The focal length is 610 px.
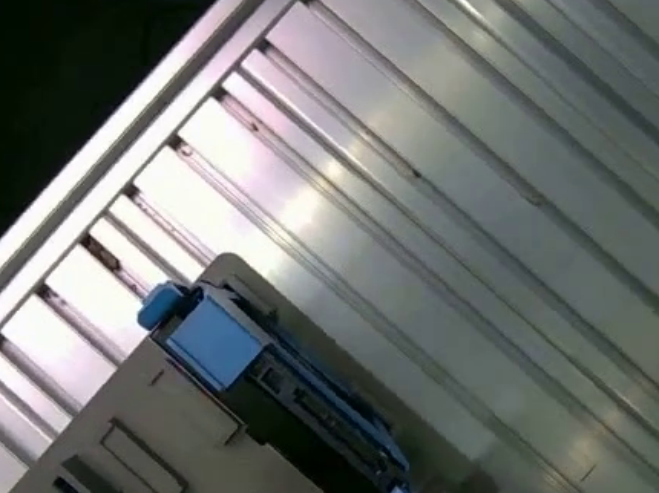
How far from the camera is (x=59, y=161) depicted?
47.61 inches

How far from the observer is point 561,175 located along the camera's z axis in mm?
377

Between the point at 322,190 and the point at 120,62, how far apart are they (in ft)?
3.291

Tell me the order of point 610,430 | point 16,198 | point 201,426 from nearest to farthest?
point 201,426 → point 610,430 → point 16,198

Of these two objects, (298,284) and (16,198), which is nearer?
(298,284)

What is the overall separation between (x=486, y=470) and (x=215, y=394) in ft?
0.713

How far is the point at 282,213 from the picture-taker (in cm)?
37.0

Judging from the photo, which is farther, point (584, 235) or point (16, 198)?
point (16, 198)

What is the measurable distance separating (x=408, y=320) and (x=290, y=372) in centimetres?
16.7

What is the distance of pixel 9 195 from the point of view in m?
1.202

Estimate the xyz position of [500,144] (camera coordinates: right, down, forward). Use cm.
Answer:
(10.4, -6.2, 37.9)

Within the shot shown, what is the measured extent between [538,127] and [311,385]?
0.793ft

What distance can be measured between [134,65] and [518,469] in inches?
44.10

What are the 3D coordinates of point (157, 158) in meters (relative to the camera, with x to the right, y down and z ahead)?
(-0.104, -0.053, 0.371)

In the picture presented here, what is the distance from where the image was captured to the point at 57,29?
122.8 cm

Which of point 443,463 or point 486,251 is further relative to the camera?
point 486,251

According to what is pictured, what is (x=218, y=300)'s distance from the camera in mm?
208

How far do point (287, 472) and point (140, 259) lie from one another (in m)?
0.154

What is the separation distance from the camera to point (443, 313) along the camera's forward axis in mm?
366

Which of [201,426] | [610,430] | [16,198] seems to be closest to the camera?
[201,426]

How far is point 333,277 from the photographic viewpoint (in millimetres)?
370

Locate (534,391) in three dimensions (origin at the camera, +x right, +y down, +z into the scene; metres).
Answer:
(0.123, 0.087, 0.361)

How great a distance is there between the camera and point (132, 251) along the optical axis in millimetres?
365
